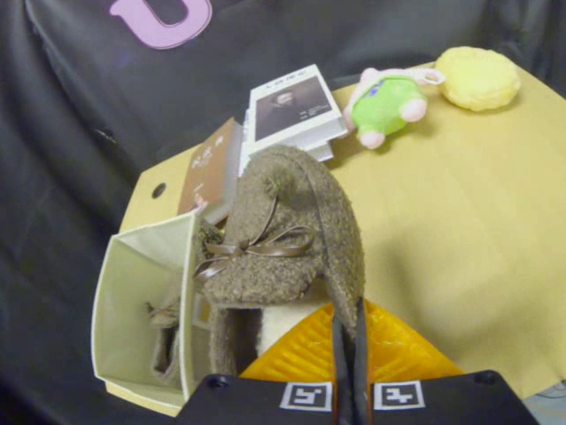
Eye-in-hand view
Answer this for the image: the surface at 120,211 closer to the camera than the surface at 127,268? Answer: no
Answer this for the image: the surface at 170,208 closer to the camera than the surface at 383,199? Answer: no
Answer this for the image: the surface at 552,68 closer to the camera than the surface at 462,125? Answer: no
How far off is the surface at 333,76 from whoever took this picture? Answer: 769 mm
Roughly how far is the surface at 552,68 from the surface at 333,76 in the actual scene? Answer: 769 mm
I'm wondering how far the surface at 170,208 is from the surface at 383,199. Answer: 521 mm
